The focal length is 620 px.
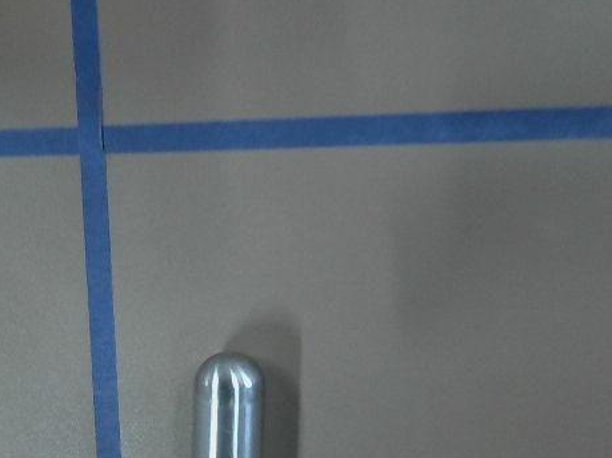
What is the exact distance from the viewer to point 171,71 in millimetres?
210

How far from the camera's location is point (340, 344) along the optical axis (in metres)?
0.213

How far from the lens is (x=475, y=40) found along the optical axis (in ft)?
0.647

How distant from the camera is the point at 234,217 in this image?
0.213 meters

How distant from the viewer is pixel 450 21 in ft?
0.648

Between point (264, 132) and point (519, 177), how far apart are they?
8.3 centimetres

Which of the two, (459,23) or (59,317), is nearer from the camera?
(459,23)

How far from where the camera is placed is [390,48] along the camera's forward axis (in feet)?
0.658

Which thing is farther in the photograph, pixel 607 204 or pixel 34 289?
pixel 34 289

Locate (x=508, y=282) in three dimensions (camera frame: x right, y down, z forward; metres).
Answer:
(0.065, 0.018, 0.204)

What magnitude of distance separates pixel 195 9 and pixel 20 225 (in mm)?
100

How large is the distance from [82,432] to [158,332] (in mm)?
51

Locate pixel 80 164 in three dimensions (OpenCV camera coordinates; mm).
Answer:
(-80, -23, 218)

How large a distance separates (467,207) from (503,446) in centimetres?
8.2

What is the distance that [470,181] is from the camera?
7.95 inches

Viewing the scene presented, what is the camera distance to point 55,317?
0.225 meters

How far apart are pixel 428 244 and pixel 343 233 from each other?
28 millimetres

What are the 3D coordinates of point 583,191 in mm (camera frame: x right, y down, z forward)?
(86, -12, 198)

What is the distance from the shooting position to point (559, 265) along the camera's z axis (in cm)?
20.1

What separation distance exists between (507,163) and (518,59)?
32 mm

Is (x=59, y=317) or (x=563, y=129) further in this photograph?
(x=59, y=317)
